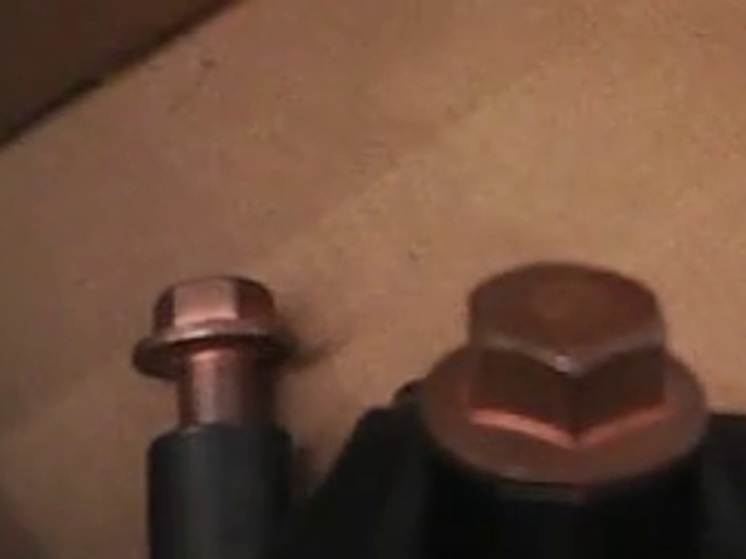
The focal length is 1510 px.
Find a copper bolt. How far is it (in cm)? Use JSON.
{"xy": [213, 345], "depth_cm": 18.6}
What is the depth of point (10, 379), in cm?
19.5
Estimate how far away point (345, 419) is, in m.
0.196
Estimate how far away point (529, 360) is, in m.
0.098
